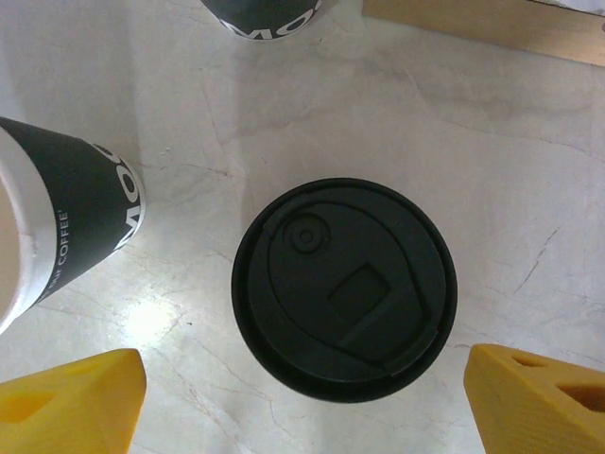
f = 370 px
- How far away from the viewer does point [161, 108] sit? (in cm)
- Approximately 20.7 centimetres.
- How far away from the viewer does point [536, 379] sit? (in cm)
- Approximately 7.0 centimetres.
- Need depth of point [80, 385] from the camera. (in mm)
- Approximately 71 millimetres.
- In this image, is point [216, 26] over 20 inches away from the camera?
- No.
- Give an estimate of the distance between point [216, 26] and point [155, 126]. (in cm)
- Approximately 6.4 centimetres.
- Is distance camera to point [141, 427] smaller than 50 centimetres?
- Yes.
